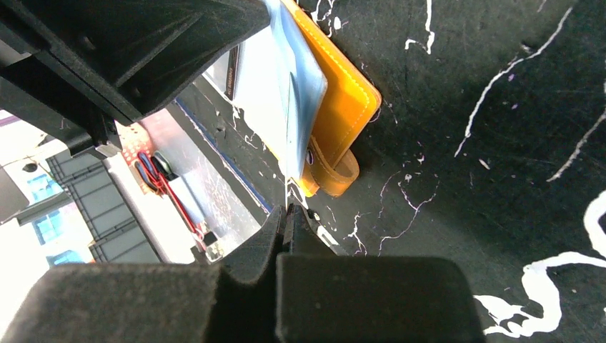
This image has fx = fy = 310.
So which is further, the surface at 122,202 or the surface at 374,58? The surface at 122,202
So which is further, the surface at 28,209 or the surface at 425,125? The surface at 28,209
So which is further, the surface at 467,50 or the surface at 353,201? The surface at 353,201
